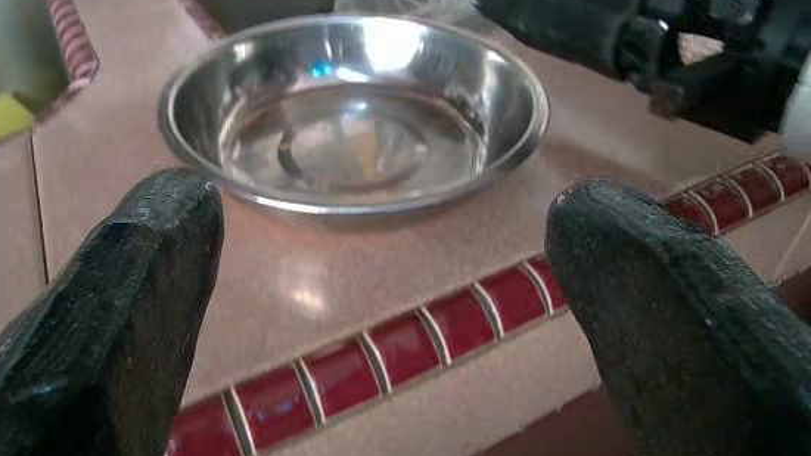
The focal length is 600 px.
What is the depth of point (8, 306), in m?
0.176
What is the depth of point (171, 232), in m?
0.079
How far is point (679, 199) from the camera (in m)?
0.211
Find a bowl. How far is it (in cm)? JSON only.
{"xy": [320, 115], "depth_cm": 26.0}
